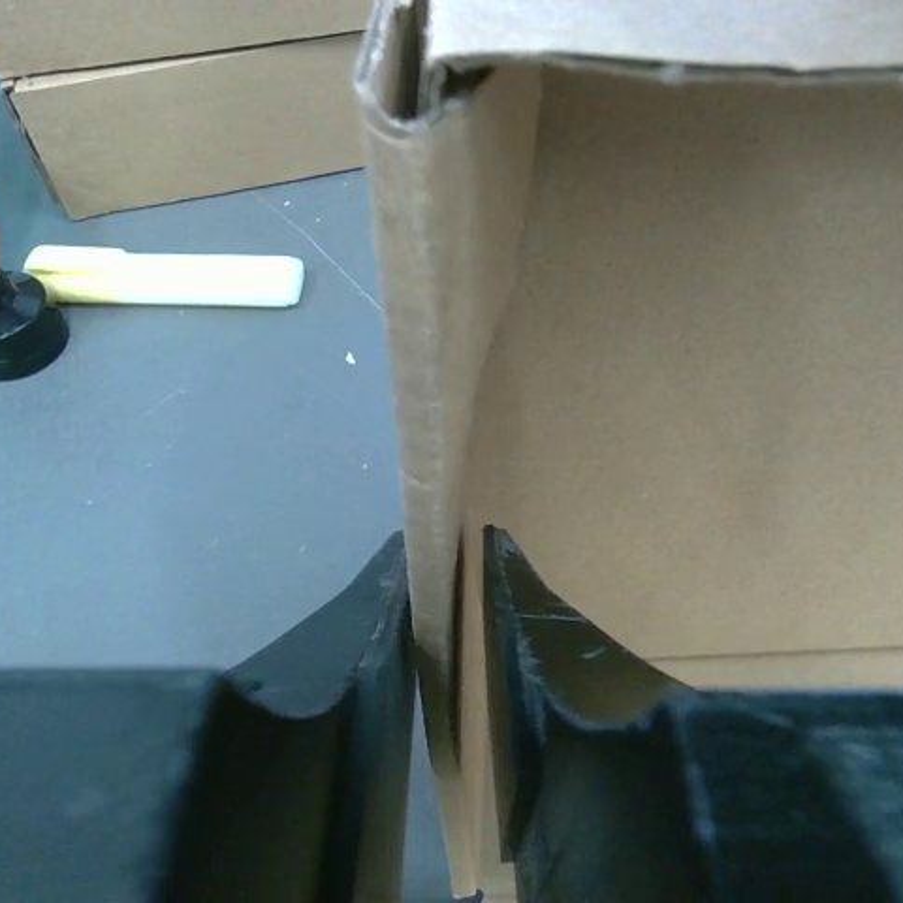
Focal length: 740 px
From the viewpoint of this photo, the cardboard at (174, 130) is 13 inches away.
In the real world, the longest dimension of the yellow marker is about 4 inches.
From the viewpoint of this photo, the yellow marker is 12 inches away.
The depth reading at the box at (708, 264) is 6 inches.
